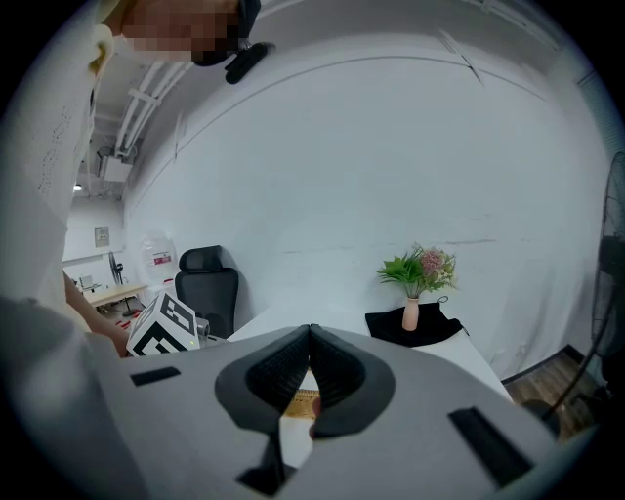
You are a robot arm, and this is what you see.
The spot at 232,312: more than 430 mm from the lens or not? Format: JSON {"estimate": true}
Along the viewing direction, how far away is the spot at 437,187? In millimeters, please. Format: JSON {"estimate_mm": 462}
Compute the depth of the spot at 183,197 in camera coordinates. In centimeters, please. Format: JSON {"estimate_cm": 95.8}
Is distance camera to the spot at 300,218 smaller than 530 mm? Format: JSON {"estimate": false}
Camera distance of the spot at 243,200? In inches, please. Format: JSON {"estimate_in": 29.6}
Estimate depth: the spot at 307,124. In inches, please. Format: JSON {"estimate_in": 23.2}
